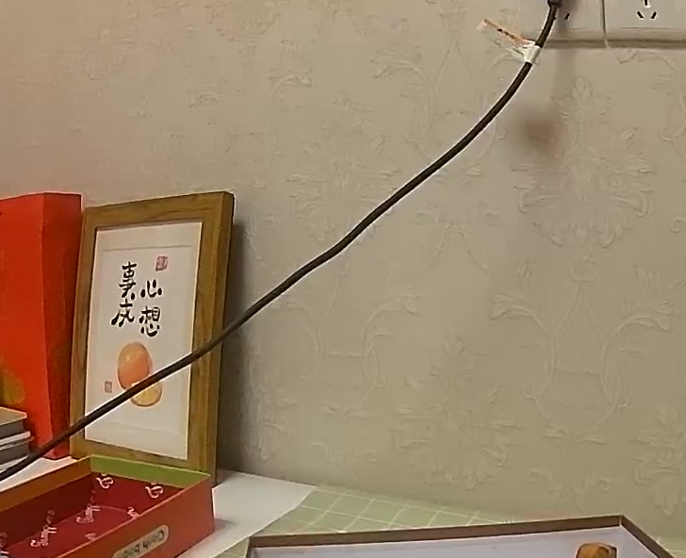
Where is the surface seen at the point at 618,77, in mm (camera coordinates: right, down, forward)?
(267, -210, 644)

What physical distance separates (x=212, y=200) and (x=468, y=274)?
31.1cm

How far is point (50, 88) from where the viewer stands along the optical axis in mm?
1029

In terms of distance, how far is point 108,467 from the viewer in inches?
28.22

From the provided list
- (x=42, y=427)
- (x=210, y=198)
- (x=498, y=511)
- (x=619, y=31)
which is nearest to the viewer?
(x=619, y=31)

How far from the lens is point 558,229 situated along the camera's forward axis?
0.679 metres

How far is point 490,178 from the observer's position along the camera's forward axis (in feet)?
2.332

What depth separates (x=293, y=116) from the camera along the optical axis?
818mm

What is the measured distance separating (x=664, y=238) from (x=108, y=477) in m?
0.626

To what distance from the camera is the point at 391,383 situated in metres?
0.769

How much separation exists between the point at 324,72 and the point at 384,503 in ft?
1.611

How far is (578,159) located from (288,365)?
15.95 inches

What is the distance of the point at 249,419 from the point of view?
0.859 meters

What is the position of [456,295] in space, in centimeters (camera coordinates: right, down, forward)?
(11.8, 1.6, 73.2)

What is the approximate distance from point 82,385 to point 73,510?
0.249 meters

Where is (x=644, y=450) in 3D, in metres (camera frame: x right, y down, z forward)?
(0.301, 0.163, 0.640)

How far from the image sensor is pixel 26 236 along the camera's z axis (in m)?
0.904

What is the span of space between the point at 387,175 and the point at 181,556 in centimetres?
44.7

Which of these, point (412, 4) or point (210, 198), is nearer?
point (412, 4)

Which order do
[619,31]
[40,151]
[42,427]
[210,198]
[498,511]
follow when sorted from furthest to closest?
[40,151]
[42,427]
[210,198]
[498,511]
[619,31]

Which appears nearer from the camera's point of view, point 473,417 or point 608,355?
point 608,355

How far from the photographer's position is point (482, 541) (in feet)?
1.807

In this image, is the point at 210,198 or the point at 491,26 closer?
the point at 491,26
